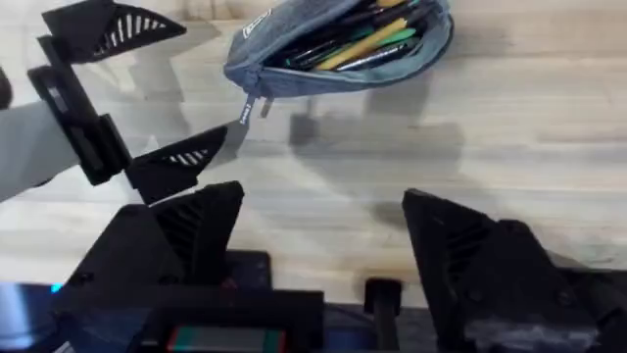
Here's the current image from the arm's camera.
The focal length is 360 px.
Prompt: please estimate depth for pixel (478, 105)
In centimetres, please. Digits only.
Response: 39.6

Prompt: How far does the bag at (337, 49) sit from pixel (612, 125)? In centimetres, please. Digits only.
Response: 30.9

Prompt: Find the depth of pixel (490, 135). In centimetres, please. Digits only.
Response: 40.5

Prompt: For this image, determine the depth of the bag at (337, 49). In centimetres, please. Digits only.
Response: 35.8

